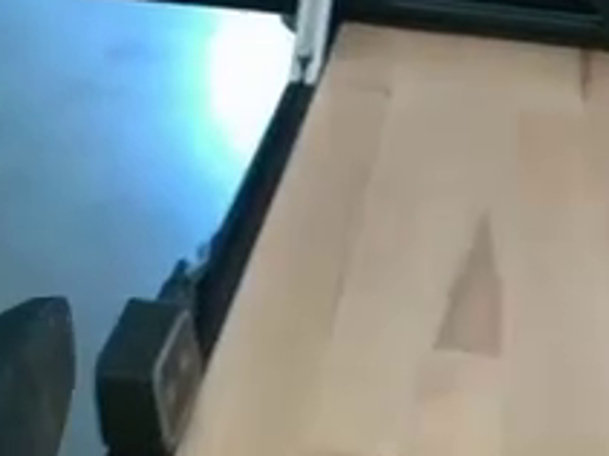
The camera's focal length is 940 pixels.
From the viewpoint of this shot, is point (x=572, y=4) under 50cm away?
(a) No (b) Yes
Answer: (a)
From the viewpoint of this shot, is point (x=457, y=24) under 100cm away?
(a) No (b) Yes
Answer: (b)
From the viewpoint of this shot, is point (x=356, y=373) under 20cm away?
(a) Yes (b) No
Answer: (b)
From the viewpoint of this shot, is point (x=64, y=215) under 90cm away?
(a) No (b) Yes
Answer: (a)
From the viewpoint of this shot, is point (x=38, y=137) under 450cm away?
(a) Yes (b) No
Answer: (a)
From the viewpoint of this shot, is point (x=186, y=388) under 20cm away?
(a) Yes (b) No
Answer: (b)
